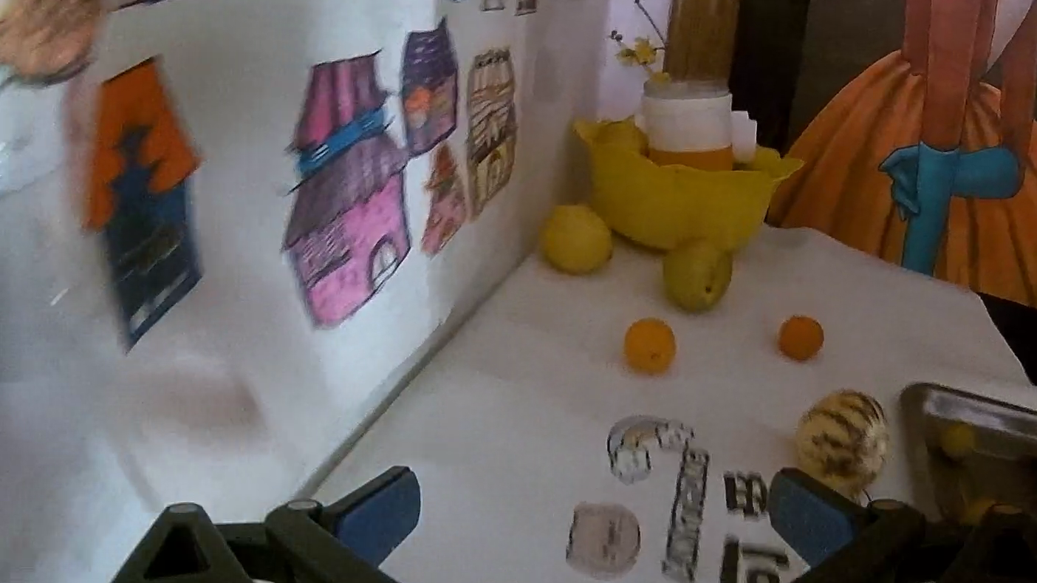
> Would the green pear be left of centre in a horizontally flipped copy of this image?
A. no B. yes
B
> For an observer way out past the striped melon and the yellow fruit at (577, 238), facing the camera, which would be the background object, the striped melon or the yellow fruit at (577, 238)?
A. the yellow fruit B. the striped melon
B
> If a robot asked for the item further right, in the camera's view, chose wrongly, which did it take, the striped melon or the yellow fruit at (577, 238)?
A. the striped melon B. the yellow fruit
B
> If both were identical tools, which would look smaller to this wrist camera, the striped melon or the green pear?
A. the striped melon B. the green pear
B
